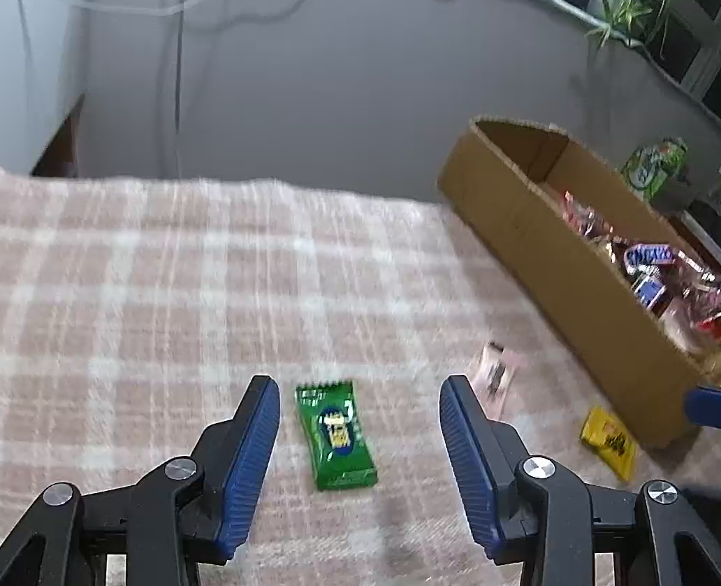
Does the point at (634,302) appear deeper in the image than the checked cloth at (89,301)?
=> Yes
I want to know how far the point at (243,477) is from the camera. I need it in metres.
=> 0.081 m
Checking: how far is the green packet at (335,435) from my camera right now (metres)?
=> 0.160 m
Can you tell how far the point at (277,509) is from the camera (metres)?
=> 0.138 m
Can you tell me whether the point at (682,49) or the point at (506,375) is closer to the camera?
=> The point at (506,375)
